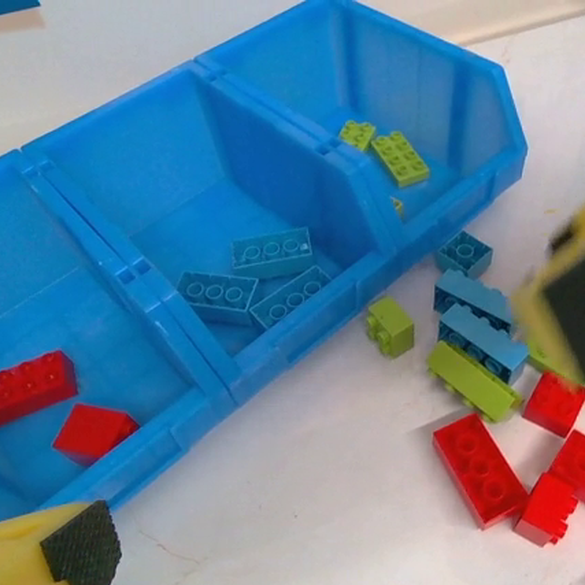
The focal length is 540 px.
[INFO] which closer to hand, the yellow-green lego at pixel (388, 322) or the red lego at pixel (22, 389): yellow-green lego
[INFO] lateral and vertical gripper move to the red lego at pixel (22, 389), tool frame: left by 247 mm / down by 130 mm
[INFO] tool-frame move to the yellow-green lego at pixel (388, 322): right by 10 mm / down by 89 mm / forward by 275 mm
